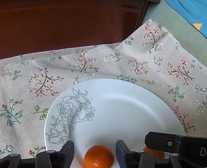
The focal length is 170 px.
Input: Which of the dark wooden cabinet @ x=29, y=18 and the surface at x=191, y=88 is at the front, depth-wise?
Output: Between the dark wooden cabinet @ x=29, y=18 and the surface at x=191, y=88, the lens is nearest to the dark wooden cabinet @ x=29, y=18.
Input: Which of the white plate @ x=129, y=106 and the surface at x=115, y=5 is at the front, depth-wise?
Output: Between the white plate @ x=129, y=106 and the surface at x=115, y=5, the lens is nearest to the white plate @ x=129, y=106.
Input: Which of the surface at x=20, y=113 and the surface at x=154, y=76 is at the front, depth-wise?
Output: Between the surface at x=20, y=113 and the surface at x=154, y=76, the lens is nearest to the surface at x=20, y=113.
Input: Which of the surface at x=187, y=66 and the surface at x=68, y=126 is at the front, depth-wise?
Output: Between the surface at x=187, y=66 and the surface at x=68, y=126, the lens is nearest to the surface at x=68, y=126.
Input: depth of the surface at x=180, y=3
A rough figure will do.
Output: The distance between the camera and the surface at x=180, y=3 comes out to 285 millimetres.
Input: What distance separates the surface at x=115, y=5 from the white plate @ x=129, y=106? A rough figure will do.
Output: Between the surface at x=115, y=5 and the white plate @ x=129, y=106, the distance is 198 millimetres.
